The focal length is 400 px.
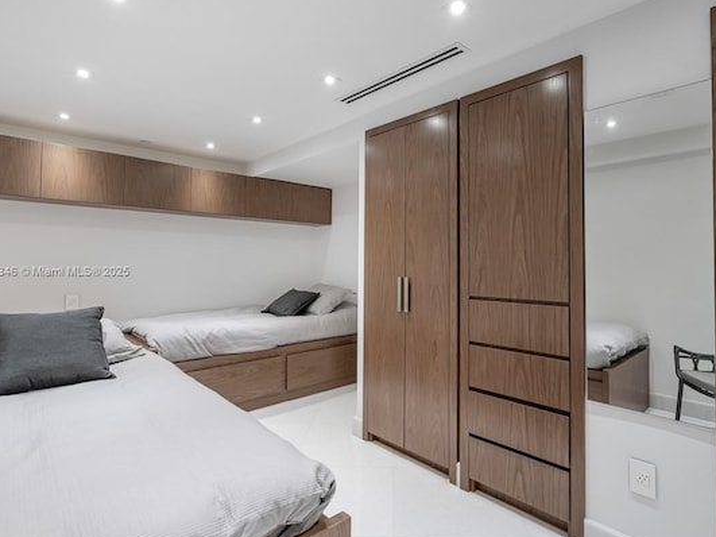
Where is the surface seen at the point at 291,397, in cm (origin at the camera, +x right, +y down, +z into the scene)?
(-61, 120, 380)

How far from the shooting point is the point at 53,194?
3258 millimetres

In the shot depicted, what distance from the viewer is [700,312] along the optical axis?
1491 mm

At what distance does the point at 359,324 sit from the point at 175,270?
2.16m

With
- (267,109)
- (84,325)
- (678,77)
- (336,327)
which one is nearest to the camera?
(678,77)

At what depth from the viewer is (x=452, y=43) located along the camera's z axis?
2066mm

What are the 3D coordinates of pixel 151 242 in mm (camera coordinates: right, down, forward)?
(-1965, -252, 4017)

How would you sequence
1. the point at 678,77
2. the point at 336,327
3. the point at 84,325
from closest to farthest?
1. the point at 678,77
2. the point at 84,325
3. the point at 336,327

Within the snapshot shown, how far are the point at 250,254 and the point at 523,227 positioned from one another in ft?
11.0

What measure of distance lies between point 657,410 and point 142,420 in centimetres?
203

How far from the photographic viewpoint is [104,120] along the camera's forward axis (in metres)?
3.29

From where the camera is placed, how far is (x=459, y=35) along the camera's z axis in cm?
200

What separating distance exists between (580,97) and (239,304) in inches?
151

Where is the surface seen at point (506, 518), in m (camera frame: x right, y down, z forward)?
(0.75, 1.26, 1.98)

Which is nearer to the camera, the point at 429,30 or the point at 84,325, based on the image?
the point at 429,30

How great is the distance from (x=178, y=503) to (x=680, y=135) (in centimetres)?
213

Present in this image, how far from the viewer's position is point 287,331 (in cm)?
373

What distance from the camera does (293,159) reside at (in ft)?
12.5

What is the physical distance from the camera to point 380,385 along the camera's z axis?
2.81 m

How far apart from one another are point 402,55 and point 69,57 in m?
1.81

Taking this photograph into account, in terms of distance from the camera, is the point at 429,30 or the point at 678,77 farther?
the point at 429,30

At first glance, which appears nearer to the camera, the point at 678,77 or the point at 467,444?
the point at 678,77

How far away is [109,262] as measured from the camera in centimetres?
379
